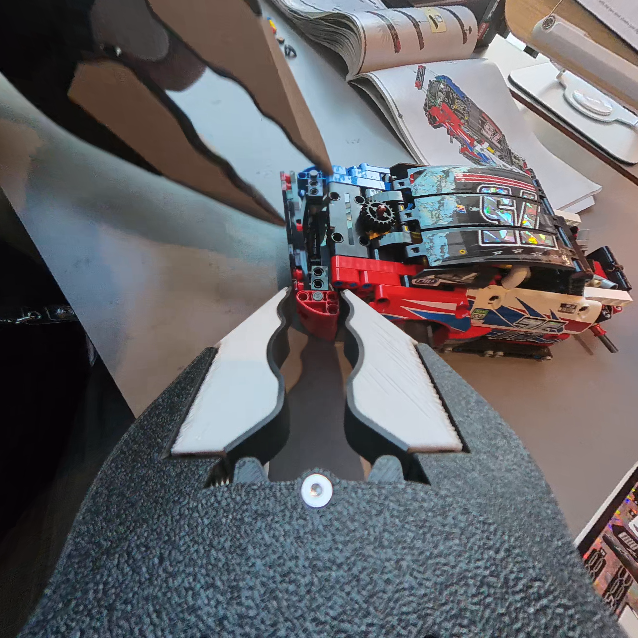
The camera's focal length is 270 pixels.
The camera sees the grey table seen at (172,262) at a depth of 18.3 centimeters.
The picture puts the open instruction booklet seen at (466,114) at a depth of 31.3 centimeters.
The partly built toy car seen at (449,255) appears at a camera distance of 14.1 centimeters.
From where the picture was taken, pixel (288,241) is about 16.4 centimeters away.
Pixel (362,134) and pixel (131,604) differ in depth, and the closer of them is pixel (131,604).
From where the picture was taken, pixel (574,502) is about 16.2 centimeters away.
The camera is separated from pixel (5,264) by 17.7 centimeters.
